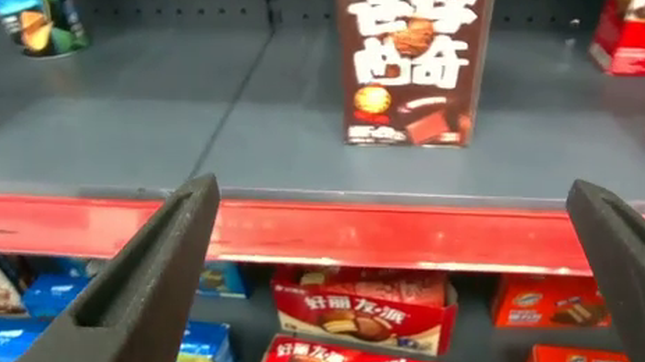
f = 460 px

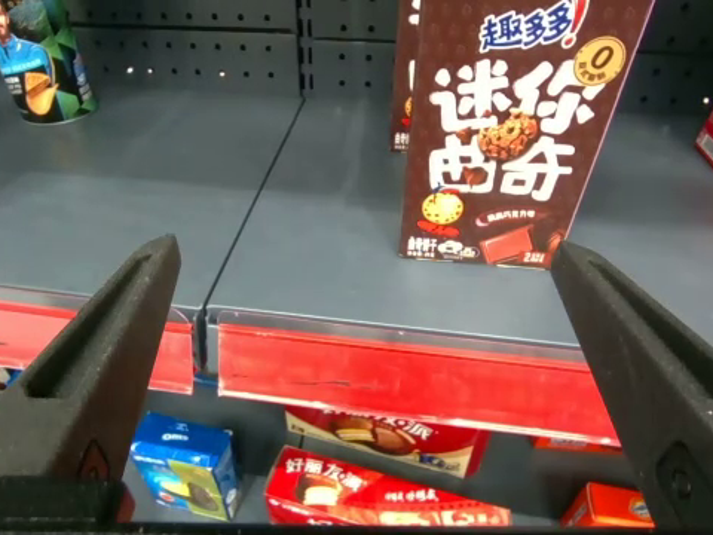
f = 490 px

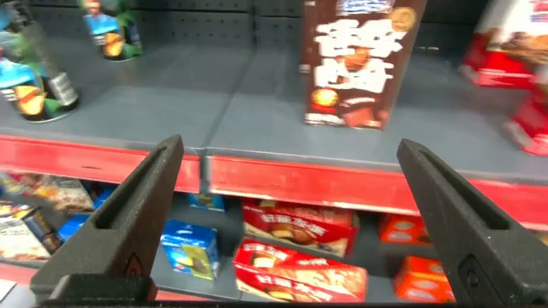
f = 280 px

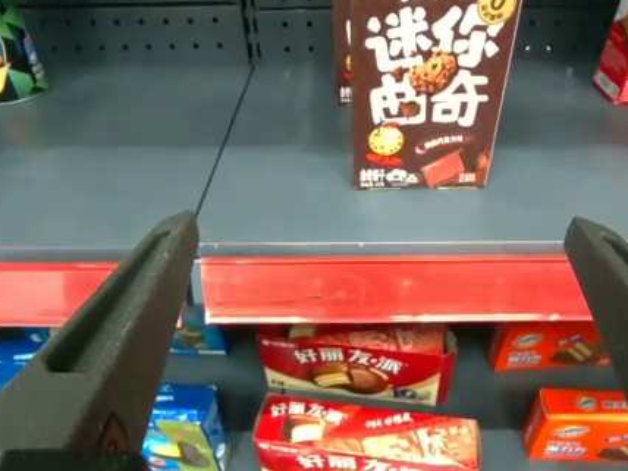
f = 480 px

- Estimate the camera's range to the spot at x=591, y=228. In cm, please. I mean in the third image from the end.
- 31.9cm
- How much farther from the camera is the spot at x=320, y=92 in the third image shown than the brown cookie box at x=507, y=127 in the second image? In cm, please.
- 6.3cm
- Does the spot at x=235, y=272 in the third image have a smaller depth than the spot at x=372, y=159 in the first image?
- no
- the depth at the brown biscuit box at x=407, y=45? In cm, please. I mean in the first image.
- 28.5cm
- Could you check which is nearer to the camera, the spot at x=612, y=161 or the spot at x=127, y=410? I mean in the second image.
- the spot at x=127, y=410
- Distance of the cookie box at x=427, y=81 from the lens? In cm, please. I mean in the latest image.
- 27.3cm
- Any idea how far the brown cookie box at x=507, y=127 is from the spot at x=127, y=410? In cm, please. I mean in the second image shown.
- 20.5cm
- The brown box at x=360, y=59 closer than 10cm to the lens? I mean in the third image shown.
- no
